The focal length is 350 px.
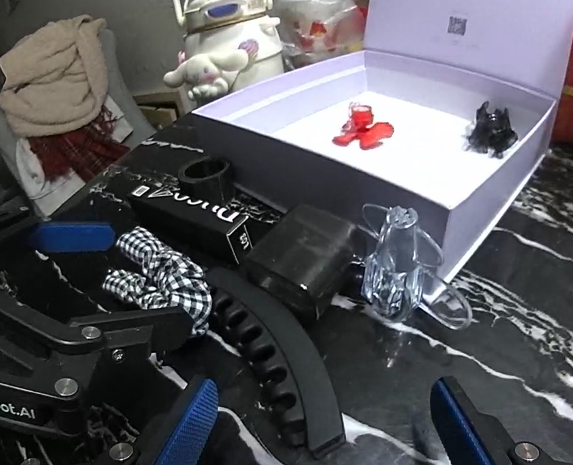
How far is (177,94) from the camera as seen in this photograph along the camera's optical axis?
0.94 metres

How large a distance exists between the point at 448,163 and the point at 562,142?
0.549 ft

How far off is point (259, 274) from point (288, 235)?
0.076ft

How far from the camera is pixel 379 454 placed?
0.11 m

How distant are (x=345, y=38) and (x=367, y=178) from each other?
1.096 feet

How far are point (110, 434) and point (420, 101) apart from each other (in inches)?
15.56

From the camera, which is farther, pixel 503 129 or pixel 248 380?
pixel 503 129

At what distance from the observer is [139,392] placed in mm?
153

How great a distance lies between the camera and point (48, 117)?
0.70 meters

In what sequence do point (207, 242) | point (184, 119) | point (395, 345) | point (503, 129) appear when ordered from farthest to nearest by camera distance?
point (184, 119) > point (503, 129) > point (207, 242) > point (395, 345)

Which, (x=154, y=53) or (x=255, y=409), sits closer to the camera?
(x=255, y=409)

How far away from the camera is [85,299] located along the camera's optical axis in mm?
213

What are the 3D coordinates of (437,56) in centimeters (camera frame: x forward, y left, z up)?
(29.8, -14.5, 18.6)

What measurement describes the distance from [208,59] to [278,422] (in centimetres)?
29.1

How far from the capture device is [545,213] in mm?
201

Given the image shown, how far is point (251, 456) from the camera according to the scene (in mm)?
122

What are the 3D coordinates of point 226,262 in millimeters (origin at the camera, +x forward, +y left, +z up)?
(212, 37, -18)

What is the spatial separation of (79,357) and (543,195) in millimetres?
301

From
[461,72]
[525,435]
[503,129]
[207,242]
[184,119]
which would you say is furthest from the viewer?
[184,119]

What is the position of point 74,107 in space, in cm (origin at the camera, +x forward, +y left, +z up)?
(74.9, 55.7, 34.6)

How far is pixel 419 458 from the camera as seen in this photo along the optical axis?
0.11m

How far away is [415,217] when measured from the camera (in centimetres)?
12.7

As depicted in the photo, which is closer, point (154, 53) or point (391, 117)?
point (391, 117)
